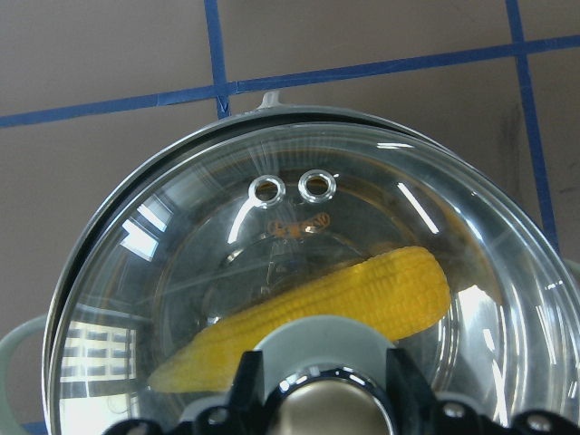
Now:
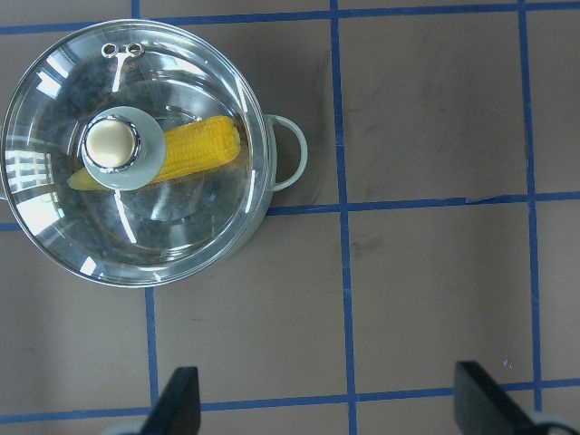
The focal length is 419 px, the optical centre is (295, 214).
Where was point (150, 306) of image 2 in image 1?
out of view
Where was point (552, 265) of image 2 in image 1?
out of view
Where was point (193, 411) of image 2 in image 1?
on the gripper
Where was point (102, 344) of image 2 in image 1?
out of view
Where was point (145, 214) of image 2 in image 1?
hidden
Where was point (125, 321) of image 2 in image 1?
out of view
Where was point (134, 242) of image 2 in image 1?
out of view
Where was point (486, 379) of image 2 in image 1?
on the gripper
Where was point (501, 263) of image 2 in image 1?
out of view
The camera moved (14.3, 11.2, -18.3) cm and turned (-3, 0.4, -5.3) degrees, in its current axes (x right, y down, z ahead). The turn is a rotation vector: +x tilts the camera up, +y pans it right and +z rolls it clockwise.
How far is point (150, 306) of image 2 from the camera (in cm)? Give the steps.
Match in image 1: out of view, so can't triangulate
Estimated depth: about 51.4 cm
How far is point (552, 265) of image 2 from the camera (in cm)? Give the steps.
Match in image 1: out of view, so can't triangulate
Estimated depth: about 52.5 cm
